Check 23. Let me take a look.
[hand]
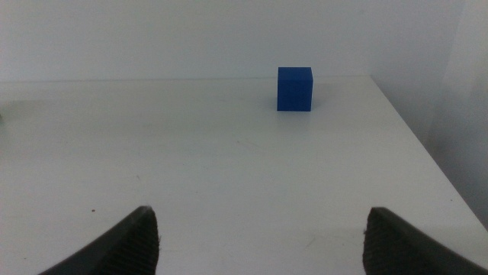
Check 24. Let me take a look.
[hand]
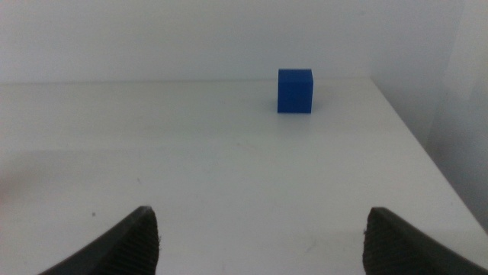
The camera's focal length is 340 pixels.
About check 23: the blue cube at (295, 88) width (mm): 49
